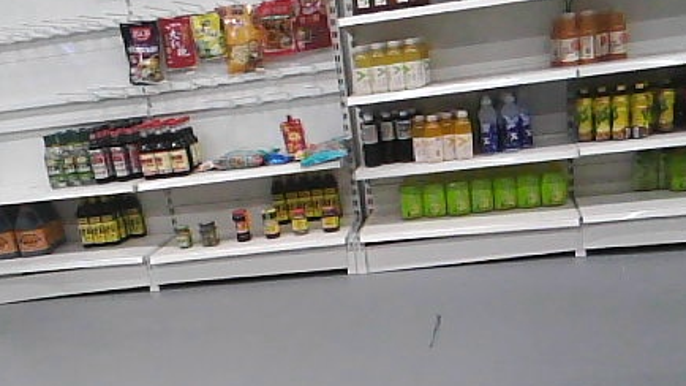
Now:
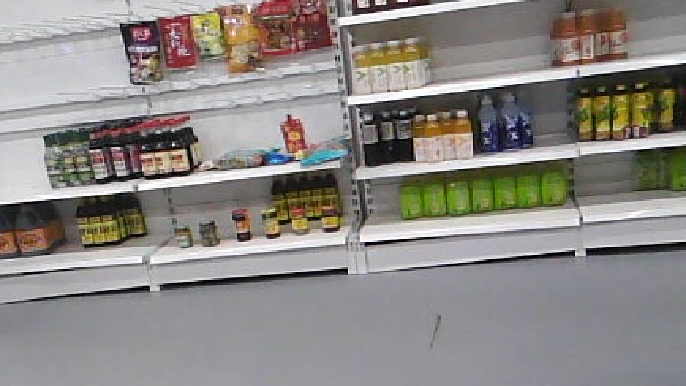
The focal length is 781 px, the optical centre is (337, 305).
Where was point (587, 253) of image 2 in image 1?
[587, 254]
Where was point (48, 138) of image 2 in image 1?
[48, 138]
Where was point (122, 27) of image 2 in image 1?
[122, 27]
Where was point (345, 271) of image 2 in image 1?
[345, 271]
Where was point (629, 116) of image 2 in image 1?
[629, 116]
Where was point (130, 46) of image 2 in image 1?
[130, 46]
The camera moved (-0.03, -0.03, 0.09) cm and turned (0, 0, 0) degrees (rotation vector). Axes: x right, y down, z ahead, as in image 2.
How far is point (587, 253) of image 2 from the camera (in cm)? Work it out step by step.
Match in image 1: (587, 254)
Lens distortion: small
Without the rotation = (587, 254) rotated by (0, 0, 0) degrees = (587, 254)
Disparity in y = 254 - 253 = 1 px, too small to triangulate
Depth ≈ 319.1 cm
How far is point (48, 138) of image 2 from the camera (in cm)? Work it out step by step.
Match in image 1: (48, 138)
Lens distortion: small
Without the rotation = (48, 138) rotated by (0, 0, 0) degrees = (48, 138)
Disparity in x = 48 - 48 = 0 px, too small to triangulate
Depth ≈ 356.8 cm
